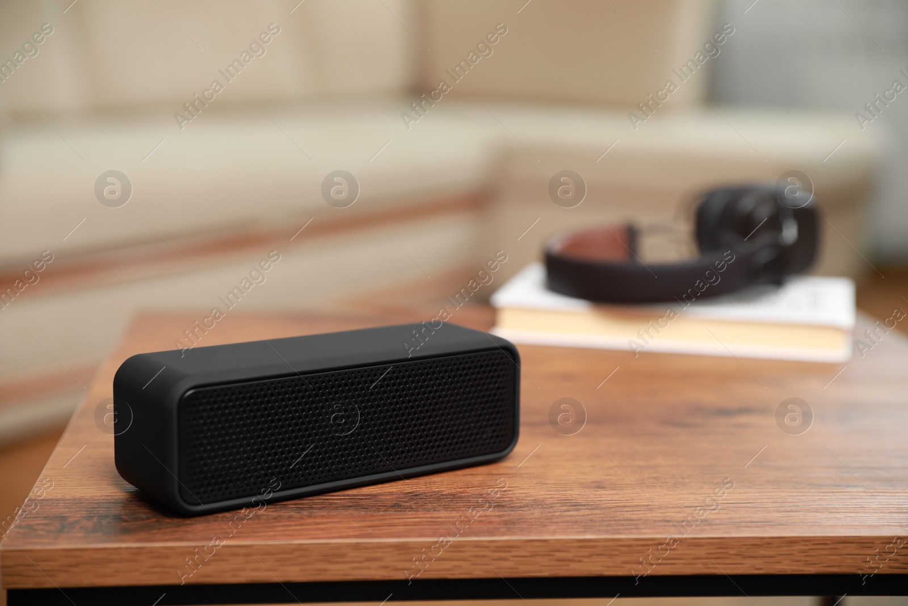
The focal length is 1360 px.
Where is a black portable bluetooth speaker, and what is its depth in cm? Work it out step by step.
Position in the image: (312, 413)
Opposite edges: (116, 437), (517, 388)
Size in the image = √((517 - 116)² + (437 - 388)²) = 404 px
True size ≈ 17.3 cm
Distance = focal length × true size / size in the image = 1360 × 17.3 / 404 = 58.2 cm
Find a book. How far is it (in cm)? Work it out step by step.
Position in the image: (688, 322)
Opposite edges: (497, 317), (853, 322)
Size in the image = √((853 - 497)² + (322 - 317)²) = 356 px
True size ≈ 21.7 cm
Distance = focal length × true size / size in the image = 1360 × 21.7 / 356 = 82.9 cm
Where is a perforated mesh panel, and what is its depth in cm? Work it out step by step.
Position in the image: (344, 423)
Opposite edges: (181, 451), (513, 396)
Size in the image = √((513 - 181)² + (451 - 396)²) = 337 px
True size ≈ 14.5 cm
Distance = focal length × true size / size in the image = 1360 × 14.5 / 337 = 58.5 cm
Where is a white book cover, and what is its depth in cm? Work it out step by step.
Position in the image: (728, 306)
Opposite edges: (494, 295), (853, 306)
Size in the image = √((853 - 494)² + (306 - 295)²) = 359 px
True size ≈ 22.4 cm
Distance = focal length × true size / size in the image = 1360 × 22.4 / 359 = 84.9 cm
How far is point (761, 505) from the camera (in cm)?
60.2
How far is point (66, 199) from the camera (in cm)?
112.9
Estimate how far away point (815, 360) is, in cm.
80.5
